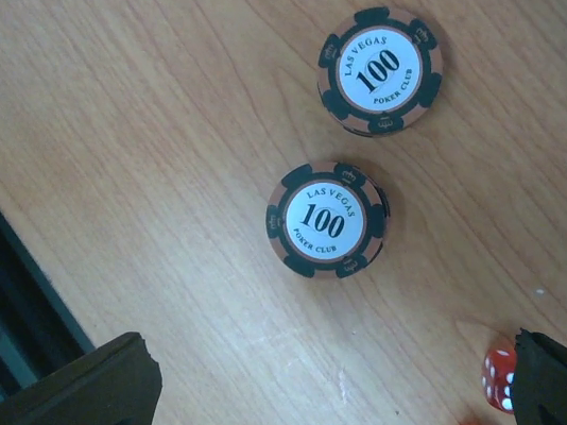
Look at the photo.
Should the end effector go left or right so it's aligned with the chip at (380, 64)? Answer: Right, judging by the image.
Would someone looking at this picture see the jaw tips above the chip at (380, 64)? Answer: No.
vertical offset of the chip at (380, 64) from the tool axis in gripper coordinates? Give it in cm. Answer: Move the gripper 5.5 centimeters up.
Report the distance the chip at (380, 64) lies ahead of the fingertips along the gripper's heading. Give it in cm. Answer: 6.8 centimeters ahead.
